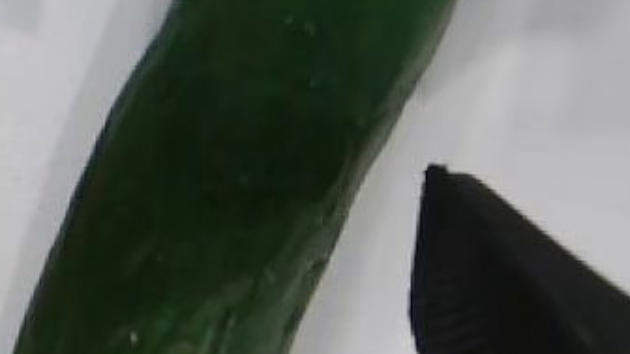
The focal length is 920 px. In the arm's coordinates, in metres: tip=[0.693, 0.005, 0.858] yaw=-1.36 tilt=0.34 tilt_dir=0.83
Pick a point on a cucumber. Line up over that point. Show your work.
Cucumber: at (244, 195)
Where the gripper would land: (182, 239)
Error right in the image: about 0.009 m
Error up in the image: about 0.006 m
Image right, in the arm's axes = (cos(yaw), sin(yaw)) = (cos(-1.36), sin(-1.36)) = (0.209, -0.978)
Image up, in the arm's axes = (-sin(yaw), cos(yaw)) = (0.978, 0.209)
Move = error right * image right + error up * image up = 0.009 * (0.209, -0.978) + 0.006 * (0.978, 0.209) = (0.008, -0.008) m
New position = tip + move = (0.693, 0.005) + (0.008, -0.008) = (0.701, -0.003) m
Length of the move = sqrt(0.008^2 + (-0.008)^2) = 0.011 m
Lined up already (within 0.02 m)? 0.011 < 0.02, so yes
